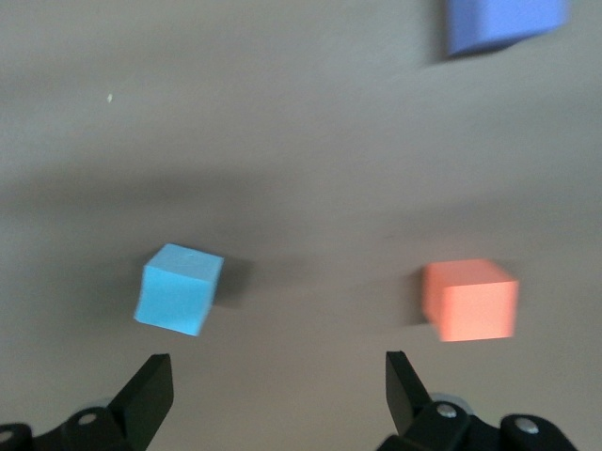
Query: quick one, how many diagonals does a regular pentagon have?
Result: A regular pentagon has five diagonals.
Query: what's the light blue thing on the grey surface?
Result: It's a small light blue cube-shaped block.
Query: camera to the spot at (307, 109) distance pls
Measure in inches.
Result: 13.6
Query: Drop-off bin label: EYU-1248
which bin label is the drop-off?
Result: Bin EYU-1248
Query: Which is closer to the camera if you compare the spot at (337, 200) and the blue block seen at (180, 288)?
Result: blue block seen at (180, 288)
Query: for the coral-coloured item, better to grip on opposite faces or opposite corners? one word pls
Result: Faces
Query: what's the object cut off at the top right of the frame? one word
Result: Block
